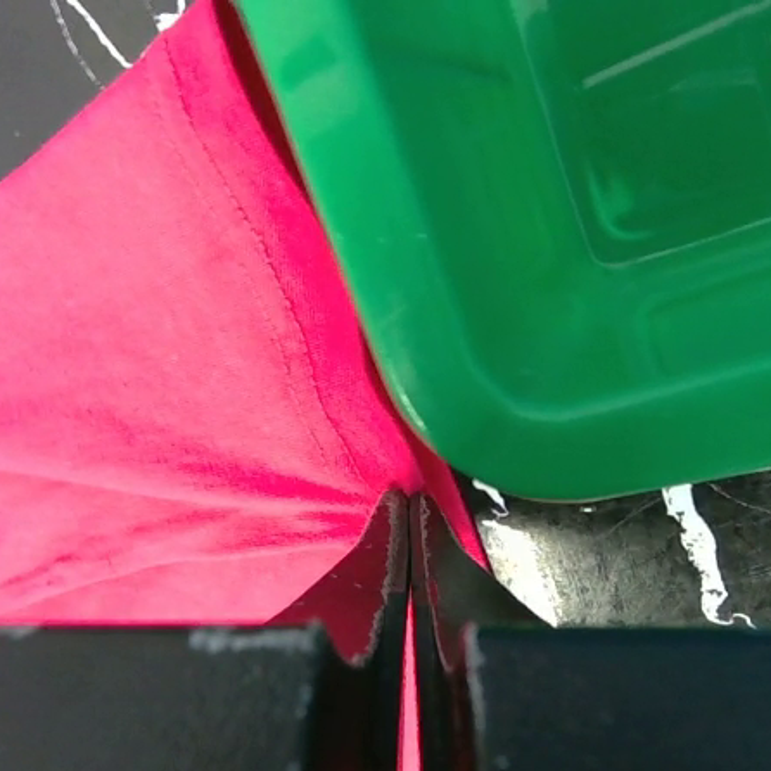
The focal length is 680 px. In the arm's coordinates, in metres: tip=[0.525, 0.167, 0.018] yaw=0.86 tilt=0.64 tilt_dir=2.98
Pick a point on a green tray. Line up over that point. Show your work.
Green tray: at (583, 260)
Spot straight below the gripper: (410, 507)
Offset right in the image: about 0.034 m
Offset up in the image: about 0.054 m
Image right, in the arm's axes = (cos(yaw), sin(yaw)) = (cos(0.86), sin(0.86)) = (0.652, 0.758)
Image up, in the arm's axes = (-sin(yaw), cos(yaw)) = (-0.758, 0.652)
Move = offset right * image right + offset up * image up = 0.034 * (0.652, 0.758) + 0.054 * (-0.758, 0.652) = (-0.019, 0.061) m
Goal = tip + move = (0.525, 0.167) + (-0.019, 0.061) = (0.506, 0.228) m
Distance to move = sqrt((-0.019)^2 + 0.061^2) = 0.064 m
Lined up to begin with (within 0.02 m)? 0.064 >= 0.02, so no
